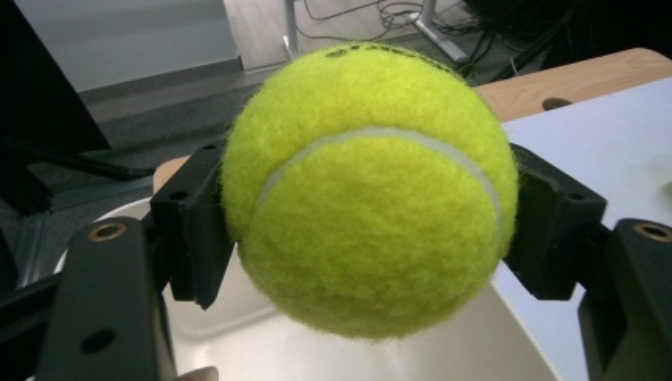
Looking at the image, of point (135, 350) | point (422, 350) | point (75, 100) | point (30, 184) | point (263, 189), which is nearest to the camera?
point (135, 350)

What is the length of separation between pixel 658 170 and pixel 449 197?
0.462m

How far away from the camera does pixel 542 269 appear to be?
0.083 meters

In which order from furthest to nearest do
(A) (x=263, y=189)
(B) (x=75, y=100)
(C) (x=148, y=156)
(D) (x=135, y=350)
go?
(C) (x=148, y=156), (B) (x=75, y=100), (A) (x=263, y=189), (D) (x=135, y=350)

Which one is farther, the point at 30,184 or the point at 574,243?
the point at 30,184

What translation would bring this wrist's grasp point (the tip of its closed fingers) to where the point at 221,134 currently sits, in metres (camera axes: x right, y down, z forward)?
(-0.488, -0.234, 1.344)

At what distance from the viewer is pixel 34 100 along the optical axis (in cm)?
101.8

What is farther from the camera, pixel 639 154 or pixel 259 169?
pixel 639 154

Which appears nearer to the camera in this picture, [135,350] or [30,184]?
[135,350]

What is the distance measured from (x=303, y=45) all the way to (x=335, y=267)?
6.553 feet

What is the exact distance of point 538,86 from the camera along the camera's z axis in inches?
20.38

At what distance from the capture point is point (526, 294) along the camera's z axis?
290mm

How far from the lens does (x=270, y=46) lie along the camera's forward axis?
1887 mm

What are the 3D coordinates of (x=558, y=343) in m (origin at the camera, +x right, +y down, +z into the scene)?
(0.173, 0.119, 0.265)

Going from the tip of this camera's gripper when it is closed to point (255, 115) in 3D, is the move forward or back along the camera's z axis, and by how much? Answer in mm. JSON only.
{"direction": "back", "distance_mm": 30}

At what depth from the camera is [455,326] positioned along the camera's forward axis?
185mm

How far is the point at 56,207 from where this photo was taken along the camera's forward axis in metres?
1.213

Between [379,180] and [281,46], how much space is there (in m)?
2.009

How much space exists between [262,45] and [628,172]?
185.5 centimetres

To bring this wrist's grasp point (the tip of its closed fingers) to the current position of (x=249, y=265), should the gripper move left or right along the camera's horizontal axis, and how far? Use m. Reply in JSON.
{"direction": "left", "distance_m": 0.025}

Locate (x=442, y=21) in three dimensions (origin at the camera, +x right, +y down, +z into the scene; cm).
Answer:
(64.2, -101.0, 204.4)

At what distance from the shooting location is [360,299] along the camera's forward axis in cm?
7.2

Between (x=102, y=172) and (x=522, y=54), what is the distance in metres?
1.708

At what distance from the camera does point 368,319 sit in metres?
0.076

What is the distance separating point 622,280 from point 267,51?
199.4 centimetres

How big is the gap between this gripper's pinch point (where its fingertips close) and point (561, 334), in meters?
0.265

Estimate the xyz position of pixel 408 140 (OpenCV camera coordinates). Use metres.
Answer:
(0.014, -0.010, 0.066)
